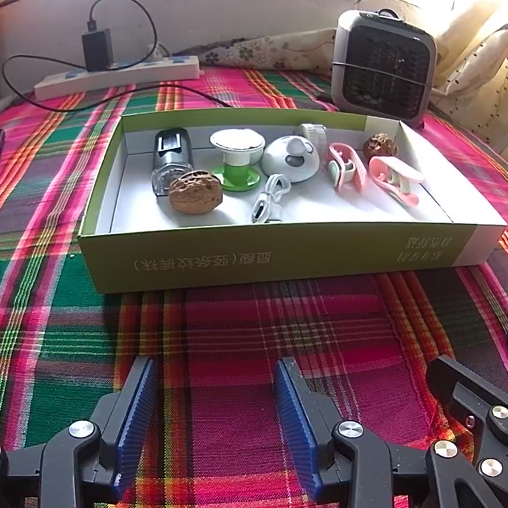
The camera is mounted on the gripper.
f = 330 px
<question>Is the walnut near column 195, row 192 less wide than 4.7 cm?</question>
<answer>yes</answer>
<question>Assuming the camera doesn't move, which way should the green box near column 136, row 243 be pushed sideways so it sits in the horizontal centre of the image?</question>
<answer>right</answer>
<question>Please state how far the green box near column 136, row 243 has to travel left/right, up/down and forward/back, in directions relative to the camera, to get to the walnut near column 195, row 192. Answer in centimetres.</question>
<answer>2.1 to the right, 3.1 up, 4.0 forward</answer>
